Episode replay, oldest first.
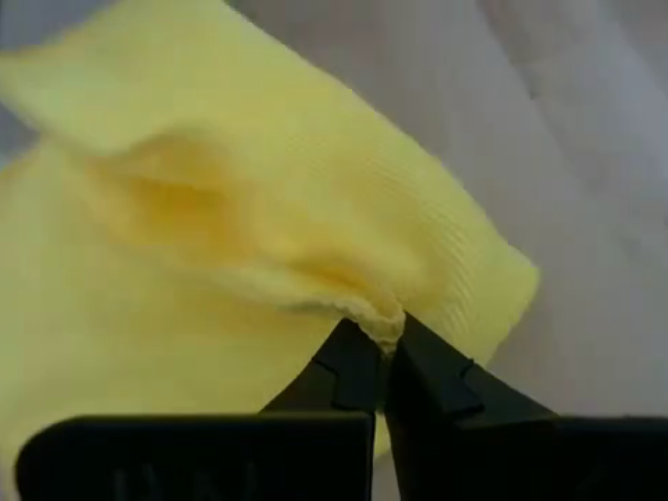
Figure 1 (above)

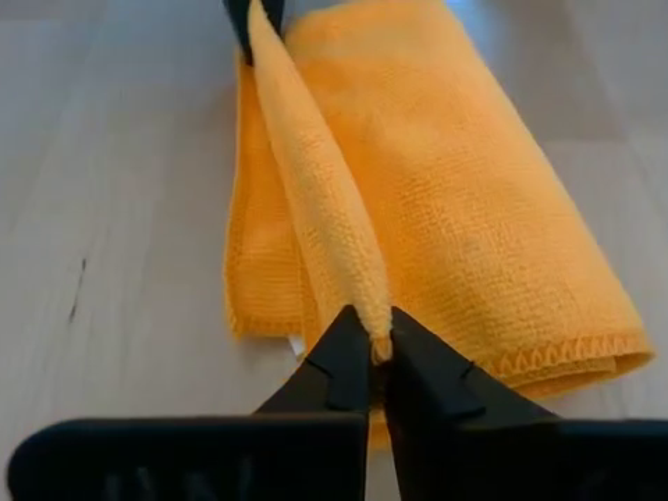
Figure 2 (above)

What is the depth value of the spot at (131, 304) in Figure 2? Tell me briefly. 5.3 in.
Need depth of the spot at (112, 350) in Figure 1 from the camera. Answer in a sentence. I'd estimate 6.5 in.
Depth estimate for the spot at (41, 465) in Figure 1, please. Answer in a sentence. The spot at (41, 465) in Figure 1 sits about 1.4 in away.
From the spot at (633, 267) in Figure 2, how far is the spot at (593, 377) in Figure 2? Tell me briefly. Approximately 2.2 in.
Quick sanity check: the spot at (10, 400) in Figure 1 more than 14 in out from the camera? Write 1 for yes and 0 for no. 0
